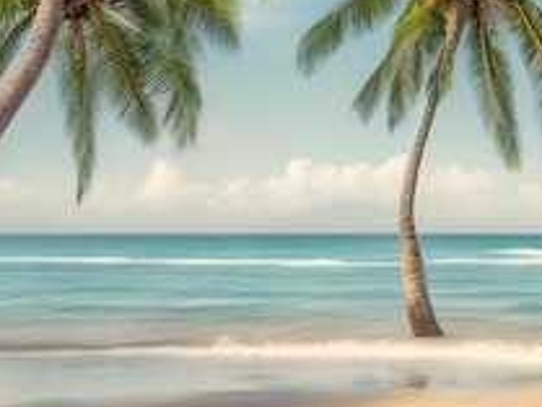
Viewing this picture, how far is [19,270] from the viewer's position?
39750mm

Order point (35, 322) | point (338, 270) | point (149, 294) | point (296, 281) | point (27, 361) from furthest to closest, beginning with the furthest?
1. point (338, 270)
2. point (296, 281)
3. point (149, 294)
4. point (35, 322)
5. point (27, 361)

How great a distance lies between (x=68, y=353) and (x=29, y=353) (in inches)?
23.8

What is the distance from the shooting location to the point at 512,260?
5042cm

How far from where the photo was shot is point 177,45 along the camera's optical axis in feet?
37.9

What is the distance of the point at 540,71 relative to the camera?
43.0 ft

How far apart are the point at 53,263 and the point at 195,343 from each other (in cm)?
3810

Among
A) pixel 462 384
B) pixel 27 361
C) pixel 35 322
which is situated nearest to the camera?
pixel 462 384

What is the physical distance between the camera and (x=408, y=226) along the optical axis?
12661 mm

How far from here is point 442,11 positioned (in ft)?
43.1

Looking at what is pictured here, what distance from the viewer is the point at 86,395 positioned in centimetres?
775

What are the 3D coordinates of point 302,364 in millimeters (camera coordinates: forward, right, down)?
(10315, 373, 2098)

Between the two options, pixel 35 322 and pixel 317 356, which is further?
pixel 35 322

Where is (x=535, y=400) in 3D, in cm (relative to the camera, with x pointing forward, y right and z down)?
(689, 224, 167)

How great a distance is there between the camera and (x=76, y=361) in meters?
10.5

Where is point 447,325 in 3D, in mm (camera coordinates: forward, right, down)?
(16929, 3719, 2562)

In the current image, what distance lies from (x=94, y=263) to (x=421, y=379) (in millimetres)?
43366

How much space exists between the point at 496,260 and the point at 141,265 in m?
22.6

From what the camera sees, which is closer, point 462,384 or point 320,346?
point 462,384

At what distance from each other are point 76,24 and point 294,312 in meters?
11.8

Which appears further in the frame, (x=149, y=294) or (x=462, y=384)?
(x=149, y=294)

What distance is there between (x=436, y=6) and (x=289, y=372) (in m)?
6.83

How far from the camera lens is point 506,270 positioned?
39136 mm
